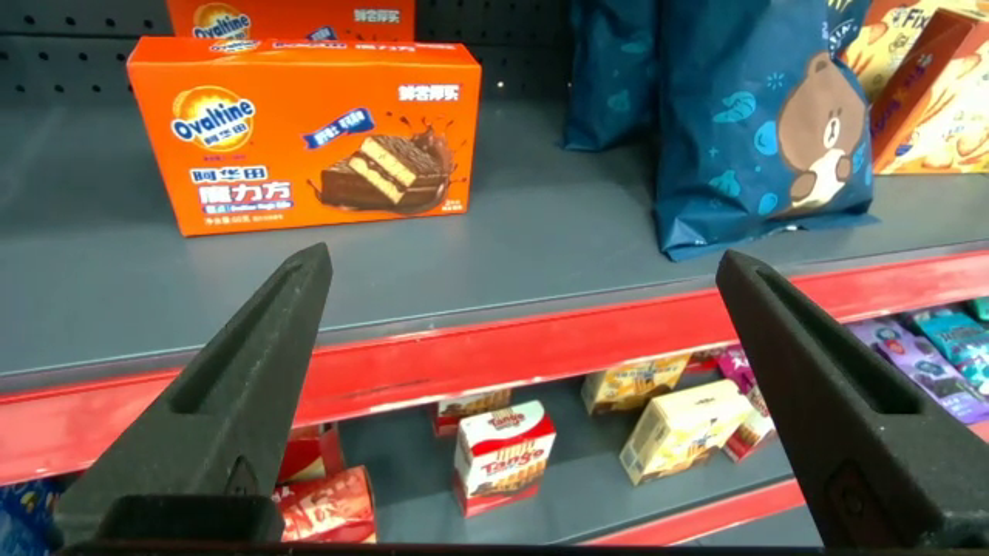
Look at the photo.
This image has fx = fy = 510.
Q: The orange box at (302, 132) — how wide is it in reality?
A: 0.106 m
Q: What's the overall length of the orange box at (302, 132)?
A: 0.175 m
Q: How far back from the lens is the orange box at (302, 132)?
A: 0.282 m
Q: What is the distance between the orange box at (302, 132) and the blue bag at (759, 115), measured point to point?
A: 0.273 m
